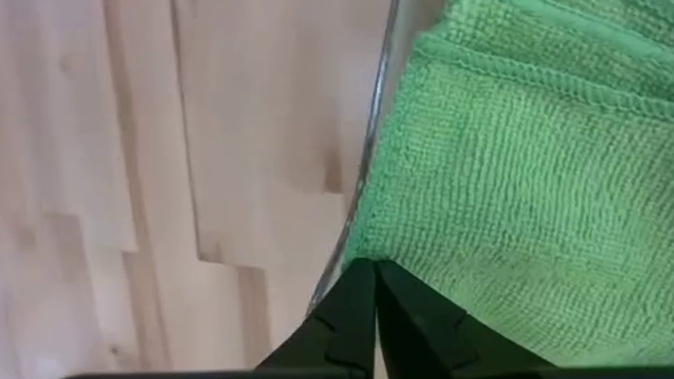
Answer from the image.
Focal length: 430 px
Between the spot at column 275, row 177 and the spot at column 640, row 104, the nearer to the camera turns out to be the spot at column 640, row 104.
The z-distance from the camera to the green towel at pixel column 558, row 193 is 14.5 cm.
From the viewpoint of this photo, the spot at column 137, row 355 is 28.1 cm away.
The green towel at pixel column 558, row 193 lies at a distance from the spot at column 640, row 104 of about 3.7 cm.
The Euclidean distance from the spot at column 137, row 355 to the spot at column 382, row 11 measures 25.6 cm.
Relative to the camera, the spot at column 141, row 343 sits at a depth of 27.7 cm.
Judging by eye, the spot at column 382, row 11 is 18.4 cm from the camera.
The Euclidean distance from the spot at column 275, row 177 to the spot at column 464, row 84 measures 11.1 cm.
